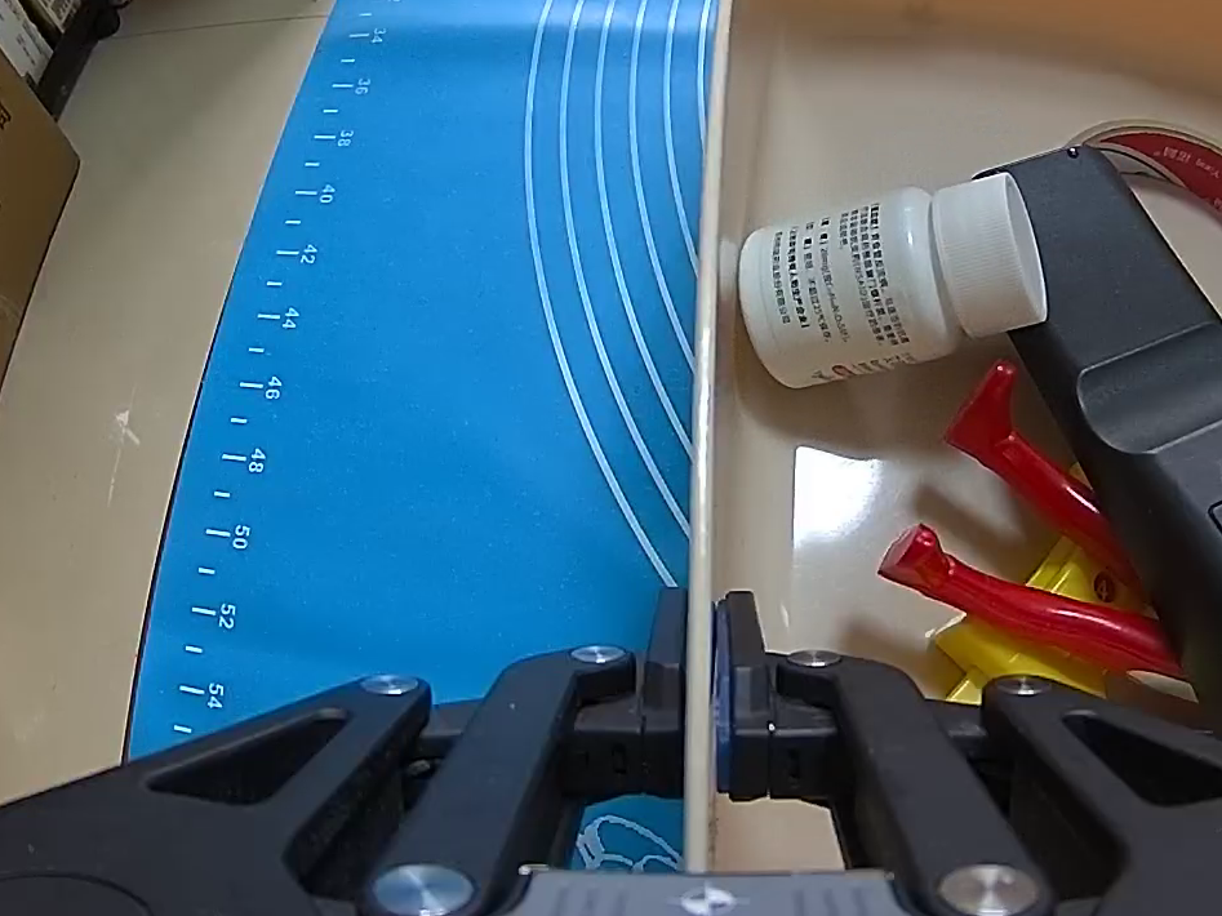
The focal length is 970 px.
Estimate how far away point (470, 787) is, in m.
0.070
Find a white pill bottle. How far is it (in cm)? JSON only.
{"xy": [891, 280], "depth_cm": 19.0}
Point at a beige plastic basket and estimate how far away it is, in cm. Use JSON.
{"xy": [934, 12], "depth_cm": 27.3}
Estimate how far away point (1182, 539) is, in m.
0.165
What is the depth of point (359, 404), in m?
0.225
